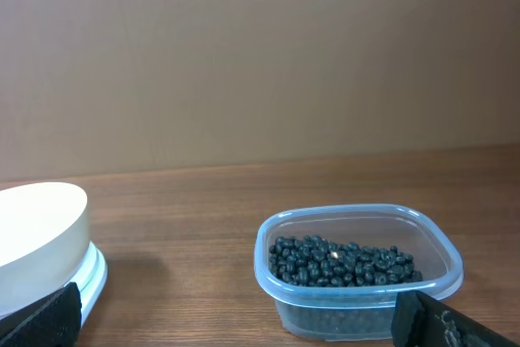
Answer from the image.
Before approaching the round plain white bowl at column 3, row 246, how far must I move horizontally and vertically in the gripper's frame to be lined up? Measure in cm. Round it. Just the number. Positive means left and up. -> [27, -15]
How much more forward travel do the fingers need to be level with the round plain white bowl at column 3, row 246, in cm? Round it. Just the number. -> 23
